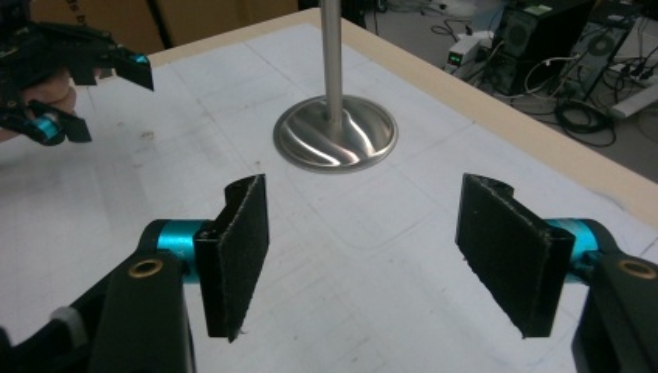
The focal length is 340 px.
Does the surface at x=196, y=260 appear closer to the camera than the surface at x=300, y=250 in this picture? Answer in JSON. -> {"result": true}
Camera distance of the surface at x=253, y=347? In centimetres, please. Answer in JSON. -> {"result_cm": 23.7}
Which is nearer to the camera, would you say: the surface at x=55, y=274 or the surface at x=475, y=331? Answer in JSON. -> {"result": "surface at x=475, y=331"}
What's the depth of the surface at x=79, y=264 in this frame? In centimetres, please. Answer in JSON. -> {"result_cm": 29.1}
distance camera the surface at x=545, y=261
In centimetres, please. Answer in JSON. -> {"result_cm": 6.6}
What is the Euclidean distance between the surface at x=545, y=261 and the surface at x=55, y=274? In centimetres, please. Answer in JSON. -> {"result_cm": 35.8}
